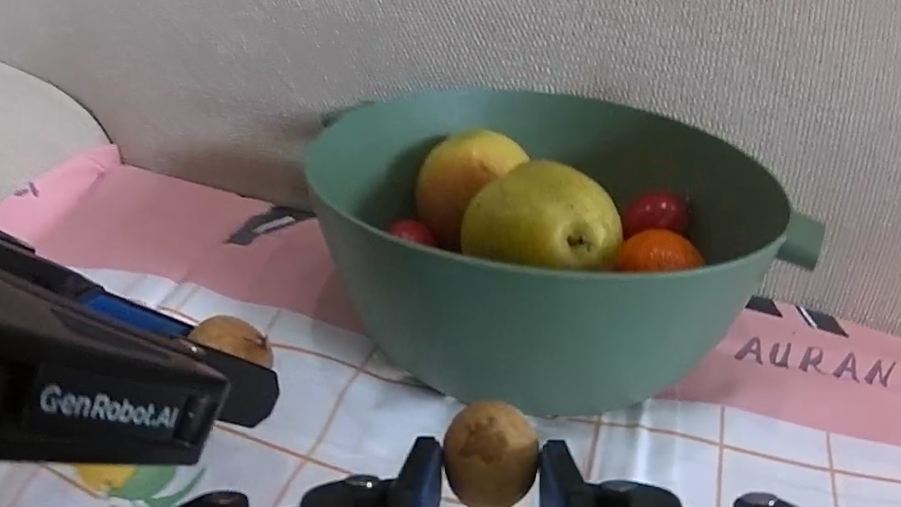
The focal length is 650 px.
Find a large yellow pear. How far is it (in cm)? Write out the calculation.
Location: (542, 215)
Edge pixels: (470, 203), (621, 224)
Size in the image = sqrt((621 - 470)**2 + (224 - 203)**2) = 152 px
Real size ~ 5.8 cm
Distance from the camera = focal length * real size / size in the image = 650 * 5.8 / 152 = 24.8 cm
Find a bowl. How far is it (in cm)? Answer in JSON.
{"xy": [551, 342], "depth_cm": 19.0}
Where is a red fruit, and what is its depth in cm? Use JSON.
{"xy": [652, 210], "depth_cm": 30.3}
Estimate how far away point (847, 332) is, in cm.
30.0
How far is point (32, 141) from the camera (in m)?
0.382
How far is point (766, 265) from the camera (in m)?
0.196
